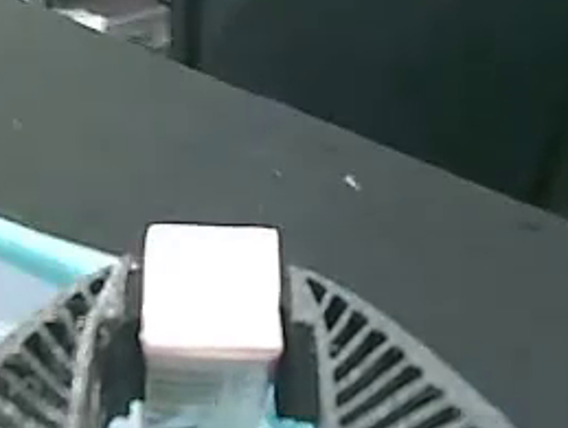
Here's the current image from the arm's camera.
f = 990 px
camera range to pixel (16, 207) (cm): 42.7
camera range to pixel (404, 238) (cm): 43.6
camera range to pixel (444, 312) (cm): 39.6
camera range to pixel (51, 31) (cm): 57.5
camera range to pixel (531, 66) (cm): 68.7
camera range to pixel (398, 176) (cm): 47.9
